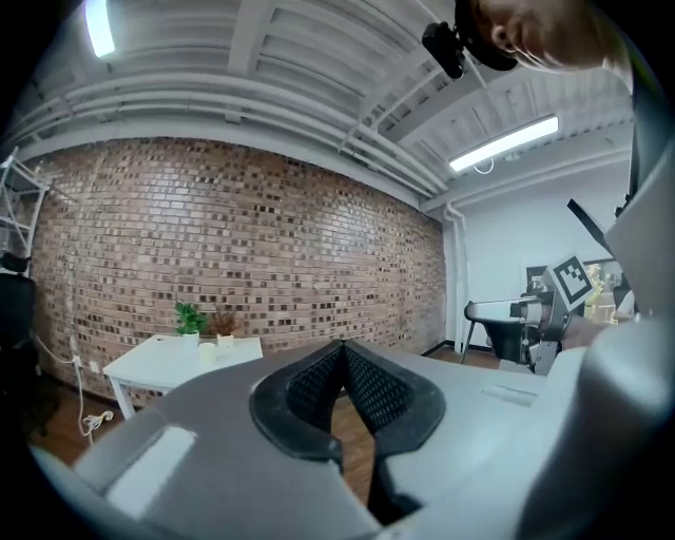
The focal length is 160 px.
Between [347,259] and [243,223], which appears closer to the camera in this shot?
[243,223]

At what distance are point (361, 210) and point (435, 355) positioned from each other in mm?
2451

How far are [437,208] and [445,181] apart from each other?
602mm

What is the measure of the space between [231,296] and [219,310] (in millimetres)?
131

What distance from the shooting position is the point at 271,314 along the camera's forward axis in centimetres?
114.7

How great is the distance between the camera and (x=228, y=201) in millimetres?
1038

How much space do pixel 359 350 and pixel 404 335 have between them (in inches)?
84.31

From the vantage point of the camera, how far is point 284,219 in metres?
1.26

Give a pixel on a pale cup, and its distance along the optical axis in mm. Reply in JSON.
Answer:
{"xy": [209, 352], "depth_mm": 629}

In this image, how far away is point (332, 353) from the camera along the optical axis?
0.316ft

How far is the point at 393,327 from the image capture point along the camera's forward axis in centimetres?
179.1

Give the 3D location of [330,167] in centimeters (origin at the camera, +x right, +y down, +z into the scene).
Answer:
(-9.0, -106.7, 153.9)

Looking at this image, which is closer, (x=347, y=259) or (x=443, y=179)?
(x=347, y=259)

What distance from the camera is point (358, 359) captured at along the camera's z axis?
0.303 feet

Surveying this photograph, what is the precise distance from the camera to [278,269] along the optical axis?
1209 mm

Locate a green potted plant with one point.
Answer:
(189, 317)

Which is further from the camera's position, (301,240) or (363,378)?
(301,240)

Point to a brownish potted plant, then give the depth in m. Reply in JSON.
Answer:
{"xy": [224, 322], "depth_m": 0.808}

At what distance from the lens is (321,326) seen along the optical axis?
4.402 feet

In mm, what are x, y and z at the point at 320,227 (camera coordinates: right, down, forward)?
(-174, -362, 1426)
